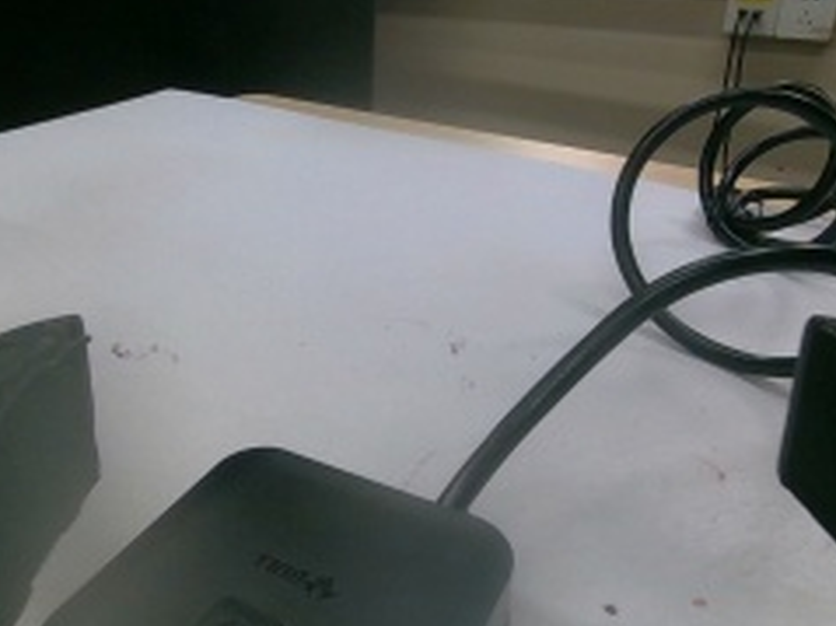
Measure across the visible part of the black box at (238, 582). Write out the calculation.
True size ≈ 6.7 cm
Endpoints: (89, 582), (508, 582)
Size in the image = 508 - 89 = 419 px
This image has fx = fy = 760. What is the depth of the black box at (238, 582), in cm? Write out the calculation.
Distance = focal length · true size / size in the image = 760 · 6.7 / 419 = 12.2 cm
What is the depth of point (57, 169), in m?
0.503
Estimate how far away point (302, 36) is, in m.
1.123
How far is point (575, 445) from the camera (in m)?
0.237
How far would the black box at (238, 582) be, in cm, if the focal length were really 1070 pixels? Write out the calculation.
Distance = focal length · true size / size in the image = 1070 · 6.7 / 419 = 17.1 cm
